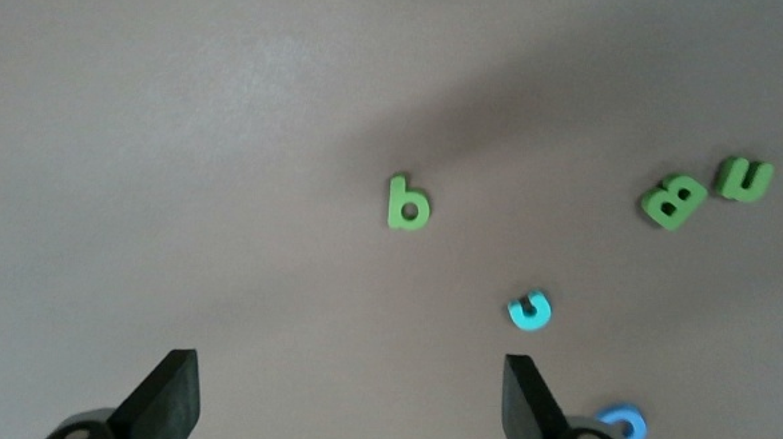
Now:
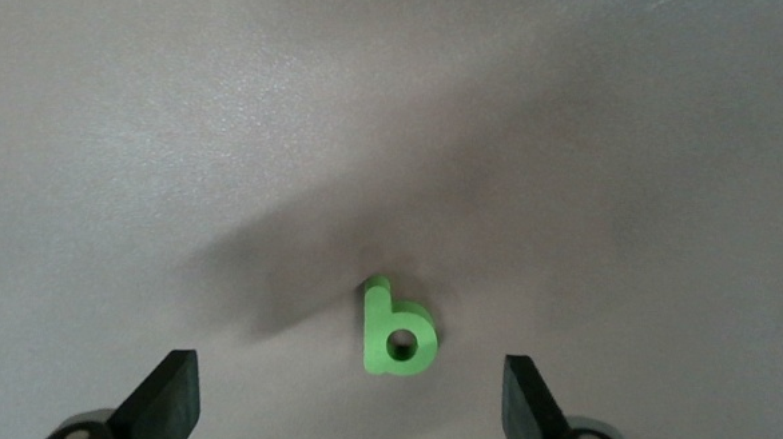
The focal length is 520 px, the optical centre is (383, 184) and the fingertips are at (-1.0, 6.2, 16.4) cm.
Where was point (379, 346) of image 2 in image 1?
[397, 211]
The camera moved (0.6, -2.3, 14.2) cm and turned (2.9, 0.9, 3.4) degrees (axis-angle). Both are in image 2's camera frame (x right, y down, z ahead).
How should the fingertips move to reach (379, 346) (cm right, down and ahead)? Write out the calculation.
In image 1: (397, 211)
Lens distortion: small
Without the rotation = (397, 211) rotated by (-2.9, -0.9, -3.4) degrees = (391, 237)
Parallax in y = 237 - 346 = -109 px
Pixels from centre = 237 - 184 = 53 px
Depth = (focal length * move down - pixels from centre * move ahead) / parallax = (520 * (-2.3) - 53 * 14.2) / (-109) = (-1196 - 752.6) / (-109) = -1948.6 / (-109) = 17.9 cm
Right of the camera = (x - centre x) * depth / focal length = (379 - 383) * 17.9 / 520 = -0.1 cm
Down from the camera = (y - centre y) * depth / focal length = (346 - 184) * 17.9 / 520 = 5.6 cm
Offset = (right, down, depth) - fingertips = (-0.1, 5.6, 17.9) - (-1.0, 6.2, 16.4) = (0.9, -0.6, 1.5) cm
If I closed now, would that point be between the fingertips? no
